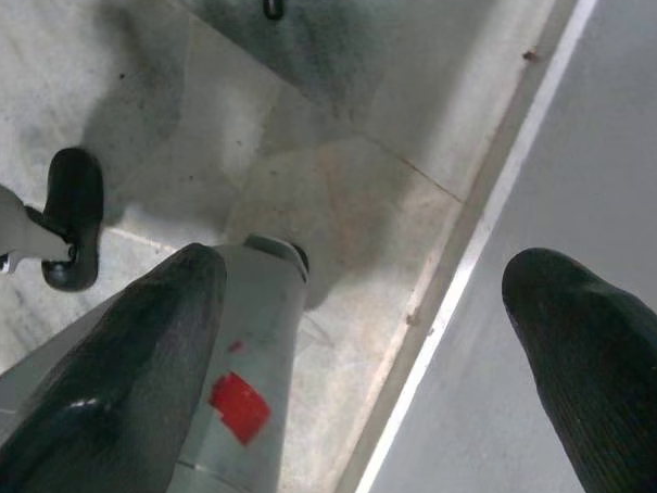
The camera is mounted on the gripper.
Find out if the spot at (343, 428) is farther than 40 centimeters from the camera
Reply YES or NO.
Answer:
YES
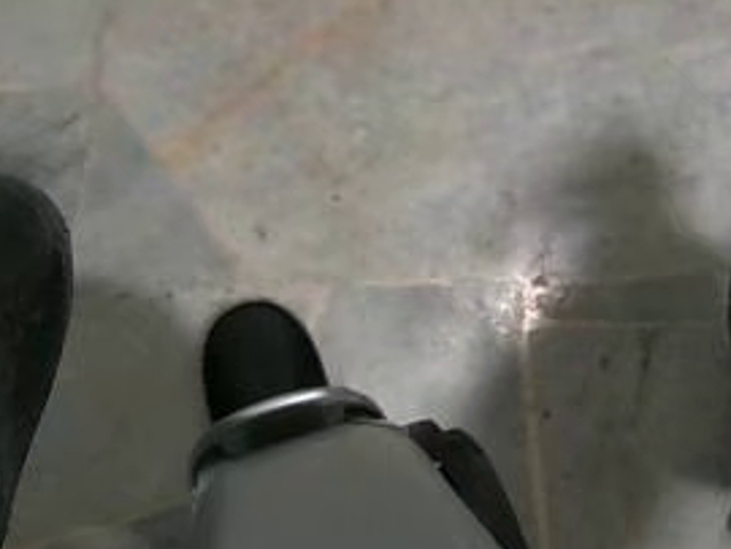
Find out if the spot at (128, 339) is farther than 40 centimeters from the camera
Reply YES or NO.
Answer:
YES
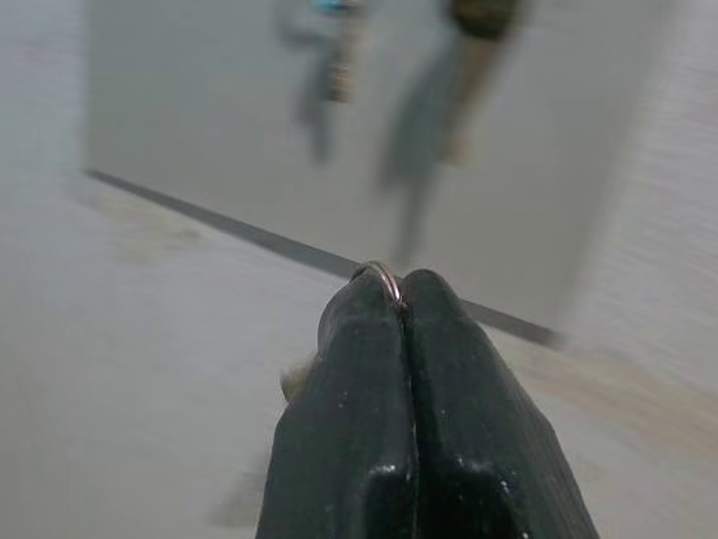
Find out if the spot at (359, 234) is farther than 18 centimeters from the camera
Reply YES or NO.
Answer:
YES
